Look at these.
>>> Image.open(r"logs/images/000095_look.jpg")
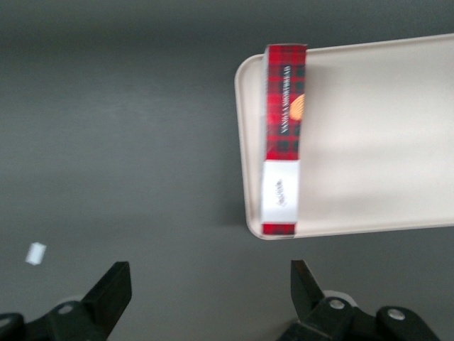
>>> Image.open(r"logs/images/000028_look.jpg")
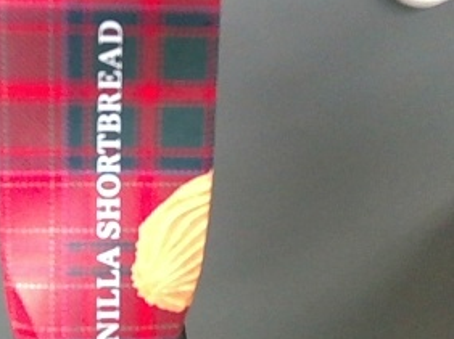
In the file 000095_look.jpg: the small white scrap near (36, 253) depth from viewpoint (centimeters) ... 45
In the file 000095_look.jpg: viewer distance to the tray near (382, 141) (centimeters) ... 40
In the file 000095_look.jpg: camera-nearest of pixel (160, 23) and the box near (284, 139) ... box near (284, 139)
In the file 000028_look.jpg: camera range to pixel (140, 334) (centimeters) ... 12
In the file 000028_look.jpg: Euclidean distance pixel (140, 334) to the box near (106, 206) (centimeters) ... 3
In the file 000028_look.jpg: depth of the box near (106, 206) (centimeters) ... 11
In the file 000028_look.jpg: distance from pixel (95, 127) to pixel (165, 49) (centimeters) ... 2
